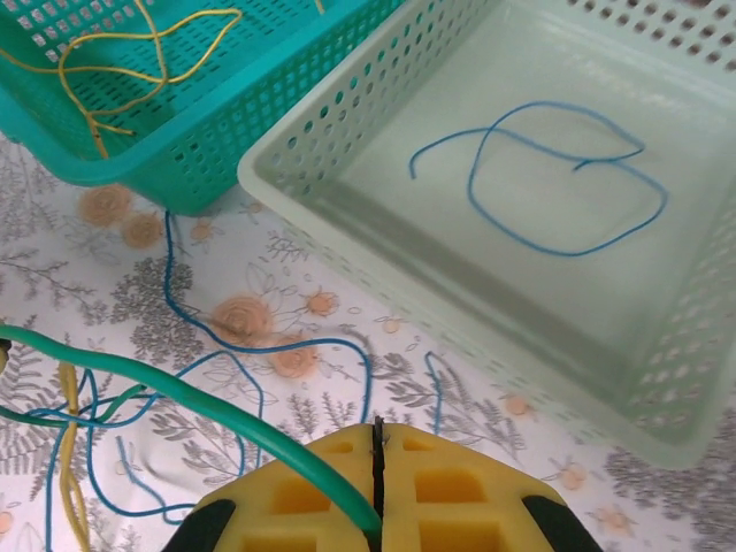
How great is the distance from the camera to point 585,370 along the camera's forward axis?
0.894 feet

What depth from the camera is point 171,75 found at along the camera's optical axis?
1.233ft

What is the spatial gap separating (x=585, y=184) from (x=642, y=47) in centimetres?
14.6

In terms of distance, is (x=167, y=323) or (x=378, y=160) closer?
(x=167, y=323)

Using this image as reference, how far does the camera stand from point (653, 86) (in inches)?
14.22

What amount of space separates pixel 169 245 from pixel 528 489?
0.298 metres

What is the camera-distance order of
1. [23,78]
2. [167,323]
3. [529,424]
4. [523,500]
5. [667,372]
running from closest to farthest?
1. [523,500]
2. [667,372]
3. [529,424]
4. [167,323]
5. [23,78]

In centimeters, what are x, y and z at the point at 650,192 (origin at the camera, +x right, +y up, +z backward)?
(20.2, 6.0, -32.1)

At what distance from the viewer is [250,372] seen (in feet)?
0.916

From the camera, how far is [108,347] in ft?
0.940

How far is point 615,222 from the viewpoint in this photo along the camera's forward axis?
0.312 metres

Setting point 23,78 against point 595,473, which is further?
point 23,78

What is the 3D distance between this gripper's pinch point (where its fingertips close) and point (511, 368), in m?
0.118

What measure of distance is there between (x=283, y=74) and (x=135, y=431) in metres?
0.232

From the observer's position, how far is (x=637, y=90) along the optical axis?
360 millimetres

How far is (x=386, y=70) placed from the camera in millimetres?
306

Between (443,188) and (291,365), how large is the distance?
0.165 meters

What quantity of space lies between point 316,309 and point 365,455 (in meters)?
0.222

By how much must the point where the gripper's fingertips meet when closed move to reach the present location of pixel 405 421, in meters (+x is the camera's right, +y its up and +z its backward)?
(0.019, -0.051, -0.172)

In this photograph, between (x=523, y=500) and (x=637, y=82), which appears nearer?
(x=523, y=500)

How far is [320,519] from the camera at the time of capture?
0.194ft

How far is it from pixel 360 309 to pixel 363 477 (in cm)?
22.6

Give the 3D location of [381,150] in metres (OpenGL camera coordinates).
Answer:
(0.008, 0.096, -0.342)

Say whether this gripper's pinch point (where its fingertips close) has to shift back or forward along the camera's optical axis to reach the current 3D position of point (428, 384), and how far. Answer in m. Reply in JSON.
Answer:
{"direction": "forward", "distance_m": 0.181}

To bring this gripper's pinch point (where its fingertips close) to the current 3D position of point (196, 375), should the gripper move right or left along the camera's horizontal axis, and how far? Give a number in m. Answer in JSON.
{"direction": "left", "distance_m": 0.110}

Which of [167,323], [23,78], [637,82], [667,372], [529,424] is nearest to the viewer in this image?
[667,372]

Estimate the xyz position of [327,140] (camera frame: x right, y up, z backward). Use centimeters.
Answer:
(-2.9, 8.8, -29.2)
